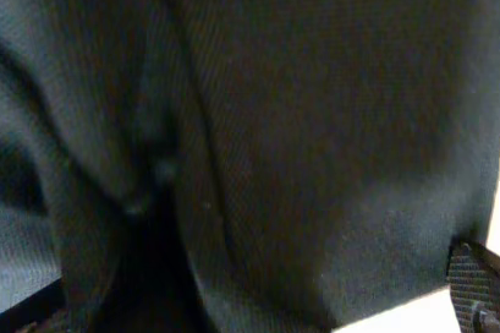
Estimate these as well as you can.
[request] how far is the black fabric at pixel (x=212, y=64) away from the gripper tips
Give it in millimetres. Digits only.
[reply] 51
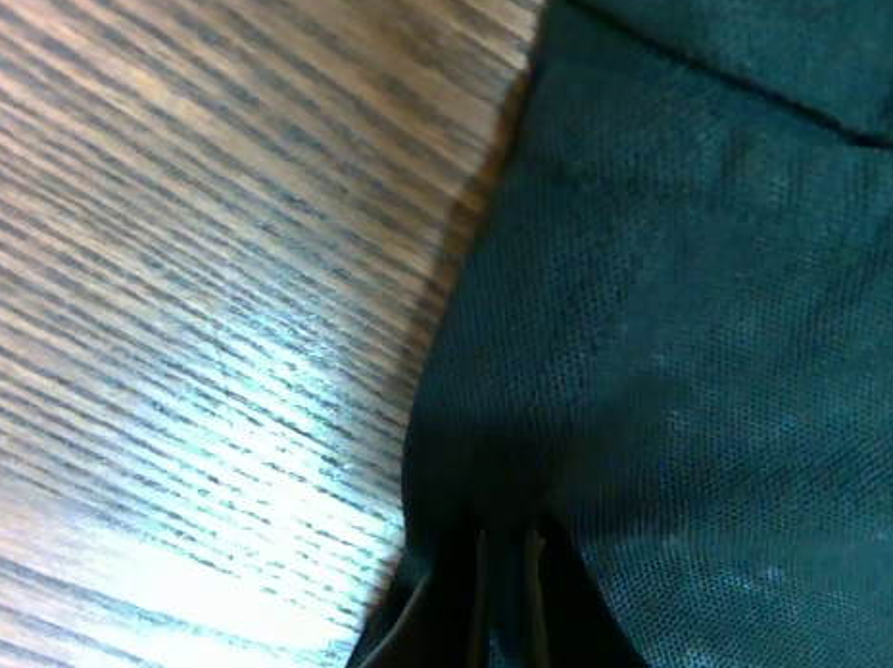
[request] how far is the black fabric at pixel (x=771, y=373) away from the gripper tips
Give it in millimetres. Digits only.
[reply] 48
